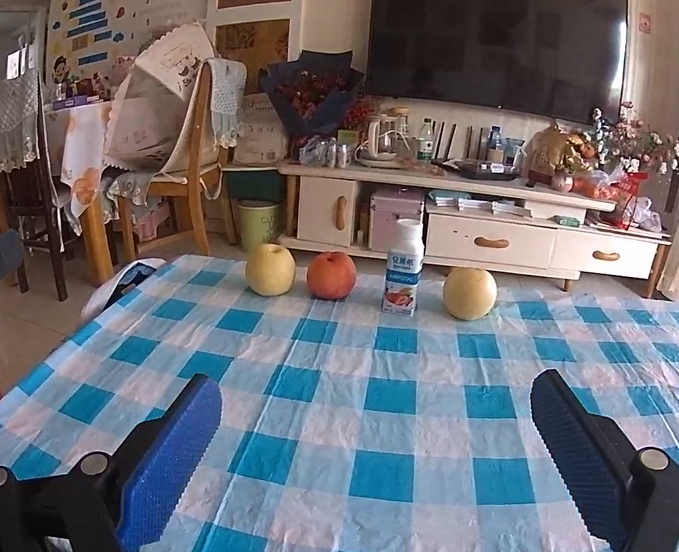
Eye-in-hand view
distance camera to point column 470, row 73	1.57 m
spatial distance point column 195, row 32 to point column 641, row 138	2.06 m
spatial distance point column 187, row 464 to point column 470, row 73	1.86 m
point column 641, row 138 behind point column 187, row 464 (depth)	1.35 m
point column 274, row 217 depth from viewpoint	1.84 m
point column 195, row 32 distance to camera	1.37 m
depth at point column 72, row 32	1.92 m
